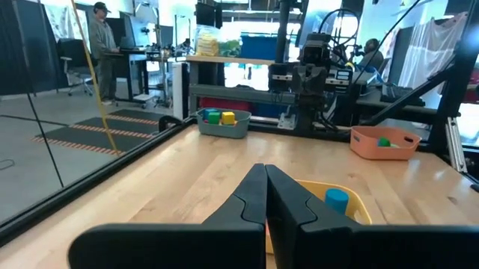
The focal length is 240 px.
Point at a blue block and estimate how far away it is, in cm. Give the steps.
Pixel: (337, 200)
Edges: (326, 198), (347, 203)
Size in the image = √((347 − 326)² + (203 − 198)²) = 22 px
Physical size ≈ 2.8 cm
Distance = focal length × physical size ÷ size in the image = 240 × 2.8 ÷ 22 = 30.5 cm
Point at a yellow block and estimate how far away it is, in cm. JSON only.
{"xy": [227, 115], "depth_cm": 70.4}
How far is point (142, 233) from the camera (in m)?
0.035
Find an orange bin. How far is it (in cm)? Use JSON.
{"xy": [398, 154], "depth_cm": 59.2}
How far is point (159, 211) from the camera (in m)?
0.371
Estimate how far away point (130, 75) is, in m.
3.891
